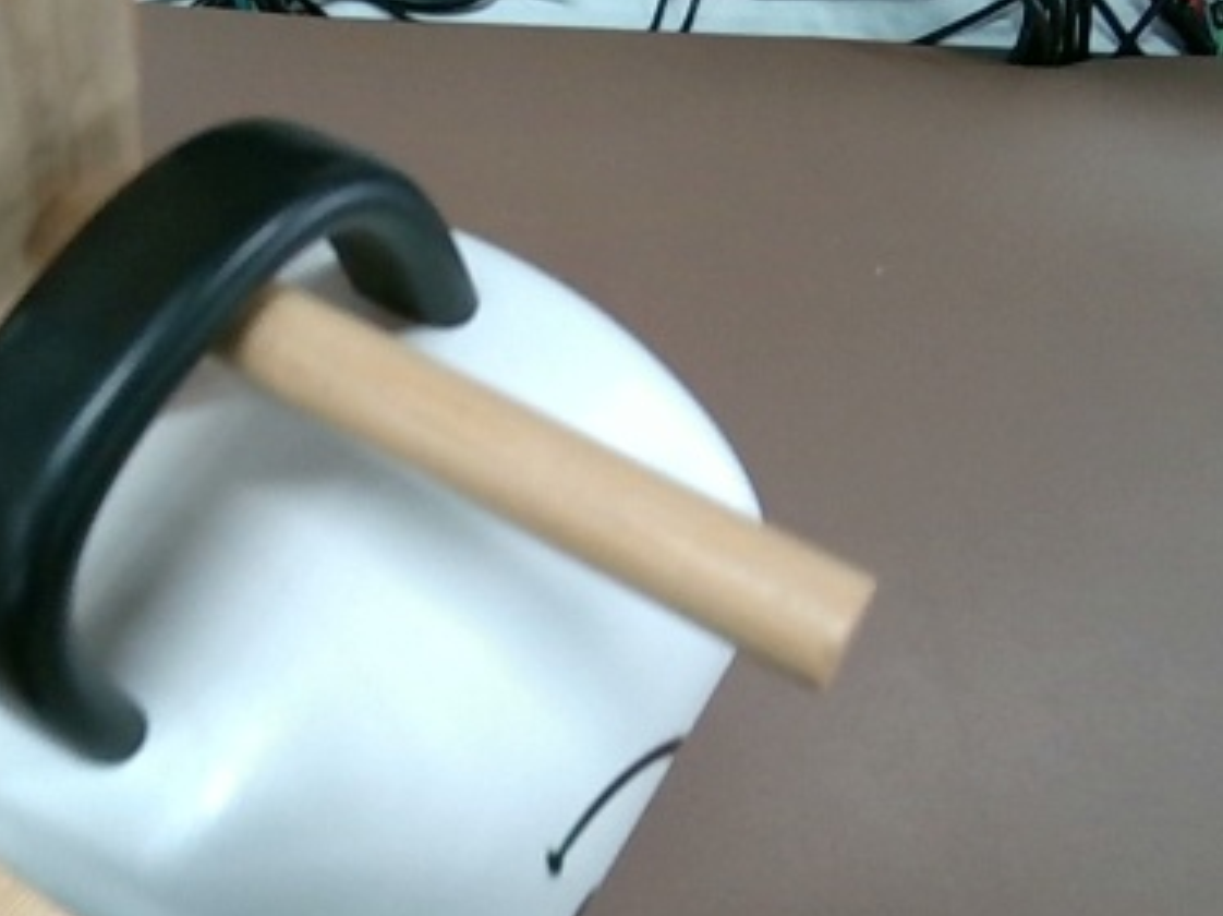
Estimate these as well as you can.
If this photo were flipped horizontally, which side would the cup be on, right or left? Answer: right
Which side of the image centre has room free of the cup, right or left? Answer: right
